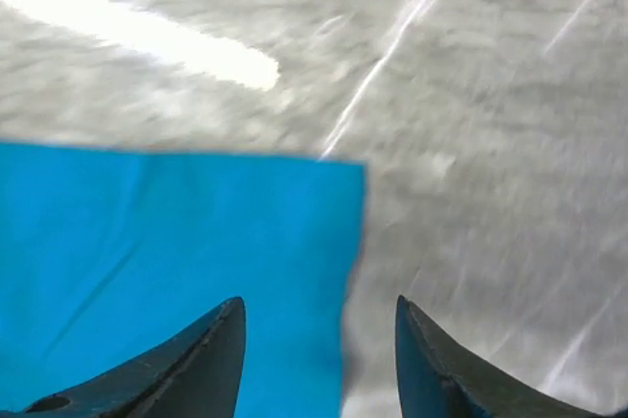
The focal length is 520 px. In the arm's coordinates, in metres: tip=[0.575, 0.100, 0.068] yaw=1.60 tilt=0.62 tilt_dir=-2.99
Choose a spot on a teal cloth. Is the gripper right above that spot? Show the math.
Teal cloth: at (58, 262)
Where the gripper would land: (333, 269)
Gap right in the picture ≈ -0.105 m
Gap up in the picture ≈ 0.001 m
Picture right, in the arm's axes = (cos(yaw), sin(yaw)) = (cos(1.60), sin(1.60)) = (-0.029, 1.000)
Picture up, in the arm's axes = (-sin(yaw), cos(yaw)) = (-1.000, -0.029)
Move = gap right × picture right + gap up × picture up = -0.105 × (-0.029, 1.000) + 0.001 × (-1.000, -0.029) = (0.002, -0.105) m
Target = tip + move = (0.575, 0.100) + (0.002, -0.105) = (0.577, -0.005) m
Length of the move = √(0.002² + (-0.105)²) = 0.105 m
Lined up (within 0.02 m)? 0.105 ≥ 0.02, so no
